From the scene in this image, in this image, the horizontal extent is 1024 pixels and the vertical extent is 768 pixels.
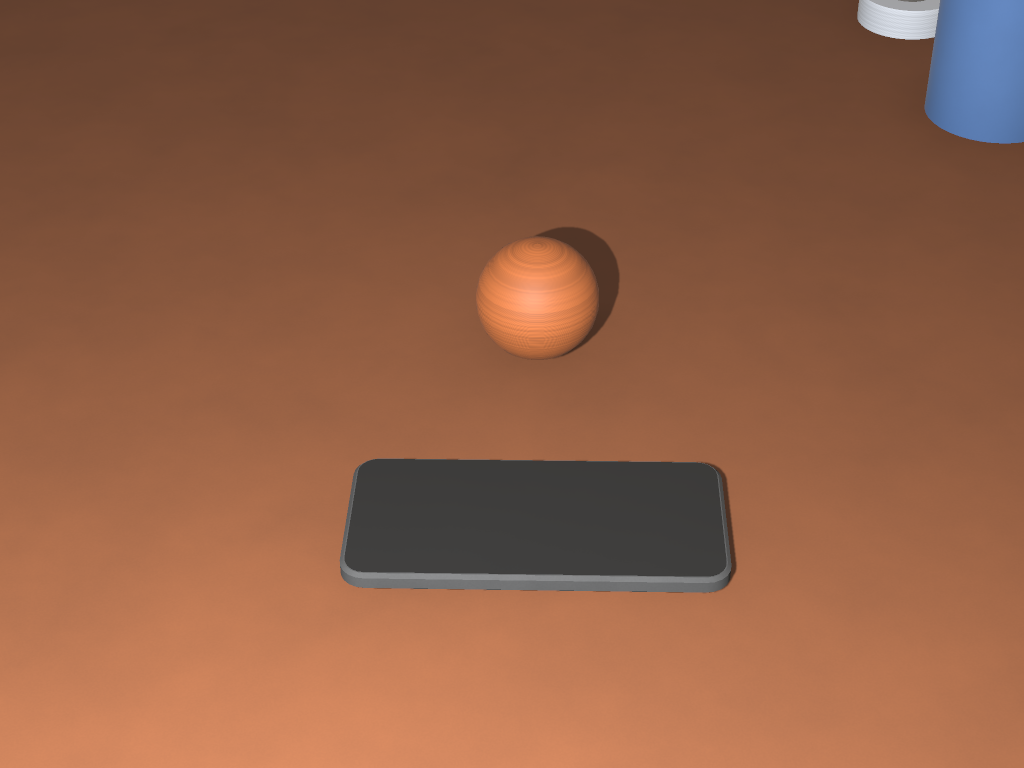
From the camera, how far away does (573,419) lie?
765 mm

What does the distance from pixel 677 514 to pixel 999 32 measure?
389 millimetres

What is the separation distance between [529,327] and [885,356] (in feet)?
0.557

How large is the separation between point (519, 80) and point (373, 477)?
391 mm

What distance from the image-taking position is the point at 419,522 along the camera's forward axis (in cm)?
69.7

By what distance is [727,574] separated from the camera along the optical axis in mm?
672

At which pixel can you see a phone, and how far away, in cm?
(536, 526), 69.4 cm

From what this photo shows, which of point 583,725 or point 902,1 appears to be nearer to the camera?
point 583,725

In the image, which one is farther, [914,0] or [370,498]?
[914,0]

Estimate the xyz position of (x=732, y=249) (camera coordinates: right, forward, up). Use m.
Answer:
(0.112, 0.879, 0.069)

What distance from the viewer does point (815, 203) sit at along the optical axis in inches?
36.06

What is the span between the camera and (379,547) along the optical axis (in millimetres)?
684

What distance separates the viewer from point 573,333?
2.545 feet

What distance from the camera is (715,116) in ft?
3.271

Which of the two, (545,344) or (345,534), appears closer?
(345,534)

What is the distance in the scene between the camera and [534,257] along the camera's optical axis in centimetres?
76.9

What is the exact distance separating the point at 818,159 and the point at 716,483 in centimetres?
30.3

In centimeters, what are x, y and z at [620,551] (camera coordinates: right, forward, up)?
(4.3, 68.2, -6.6)
